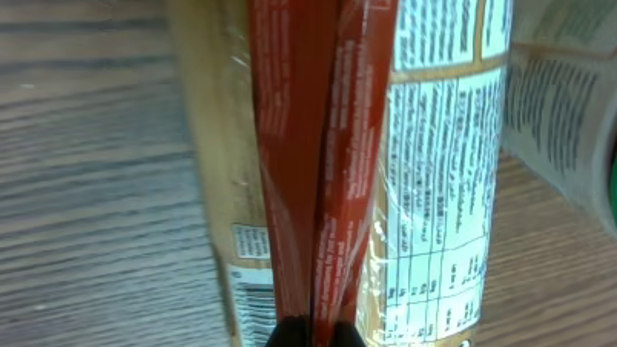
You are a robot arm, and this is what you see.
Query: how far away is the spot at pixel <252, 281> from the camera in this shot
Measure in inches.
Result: 5.4 in.
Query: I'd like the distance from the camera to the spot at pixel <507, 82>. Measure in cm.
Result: 12.6 cm.
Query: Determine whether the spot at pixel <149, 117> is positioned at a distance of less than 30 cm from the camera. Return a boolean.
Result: True
